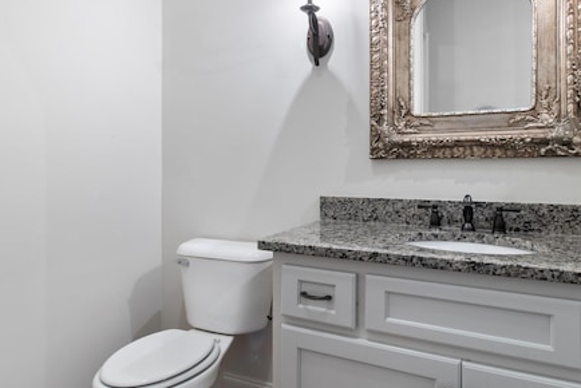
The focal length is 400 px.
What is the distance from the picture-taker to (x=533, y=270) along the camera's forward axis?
897 mm

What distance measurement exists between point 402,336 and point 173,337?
939 millimetres

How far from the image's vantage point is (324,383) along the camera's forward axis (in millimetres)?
1165

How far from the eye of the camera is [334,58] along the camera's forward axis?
164 cm

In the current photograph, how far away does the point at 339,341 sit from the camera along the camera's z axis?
3.70 ft

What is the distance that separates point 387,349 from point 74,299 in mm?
1317

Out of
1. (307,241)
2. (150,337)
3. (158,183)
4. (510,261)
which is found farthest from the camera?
(158,183)

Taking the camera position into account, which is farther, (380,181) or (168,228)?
(168,228)

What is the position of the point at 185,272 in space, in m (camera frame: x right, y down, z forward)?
(-0.46, 0.34, 1.77)

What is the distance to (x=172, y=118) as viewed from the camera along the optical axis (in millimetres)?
2057

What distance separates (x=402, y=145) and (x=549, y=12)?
2.08ft

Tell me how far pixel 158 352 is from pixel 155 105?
1.21m

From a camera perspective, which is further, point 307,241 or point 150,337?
point 150,337

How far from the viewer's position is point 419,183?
154 cm

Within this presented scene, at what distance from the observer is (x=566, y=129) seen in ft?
4.29

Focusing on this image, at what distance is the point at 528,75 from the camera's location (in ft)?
4.44

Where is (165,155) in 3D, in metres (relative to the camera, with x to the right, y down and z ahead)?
(-0.66, -0.20, 2.09)

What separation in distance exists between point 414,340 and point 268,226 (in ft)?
3.03

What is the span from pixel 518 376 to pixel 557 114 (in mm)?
854

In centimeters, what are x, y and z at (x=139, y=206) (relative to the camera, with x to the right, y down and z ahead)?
(-76, 6, 199)

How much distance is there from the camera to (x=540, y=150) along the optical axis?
4.40 ft

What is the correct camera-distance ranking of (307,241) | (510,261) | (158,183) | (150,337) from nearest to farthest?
(510,261) < (307,241) < (150,337) < (158,183)

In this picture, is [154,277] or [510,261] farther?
[154,277]
